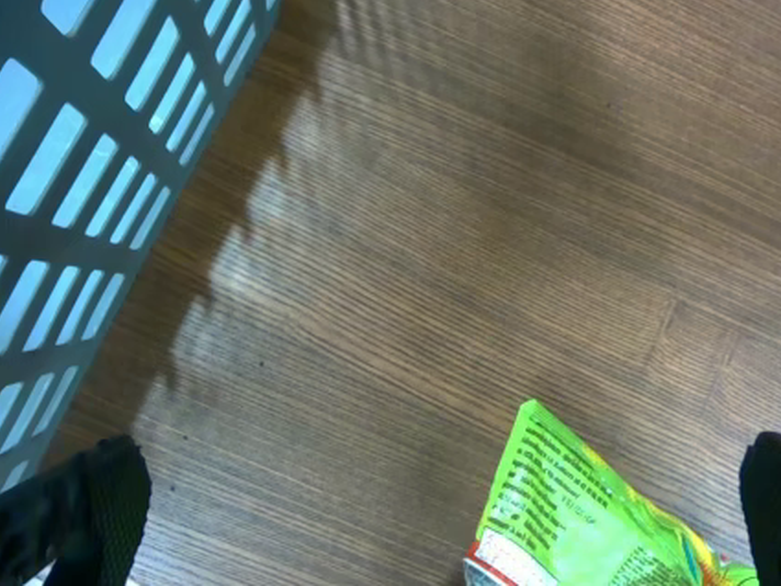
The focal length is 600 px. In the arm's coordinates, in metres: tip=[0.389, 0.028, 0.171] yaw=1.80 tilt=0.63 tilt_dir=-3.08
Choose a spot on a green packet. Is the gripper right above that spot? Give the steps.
Green packet: pixel (570, 529)
Where the gripper would land: (398, 393)
Offset right in the image ≈ 0.072 m
Offset up in the image ≈ -0.055 m
Image right, in the arm's axes = (cos(yaw), sin(yaw)) = (cos(1.80), sin(1.80)) = (-0.227, 0.974)
Image up, in the arm's axes = (-sin(yaw), cos(yaw)) = (-0.974, -0.227)
Move = offset right × image right + offset up × image up = 0.072 × (-0.227, 0.974) + (-0.055) × (-0.974, -0.227) = (0.037, 0.083) m
Goal = tip + move = (0.389, 0.028) + (0.037, 0.083) = (0.426, 0.111) m
Distance to move = √(0.037² + 0.083²) = 0.091 m
Lined up (within 0.02 m)? 0.091 ≥ 0.02, so no
